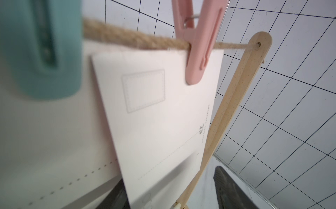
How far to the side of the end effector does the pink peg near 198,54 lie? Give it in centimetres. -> 1.4 right
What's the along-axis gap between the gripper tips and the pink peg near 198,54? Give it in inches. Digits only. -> 0.2
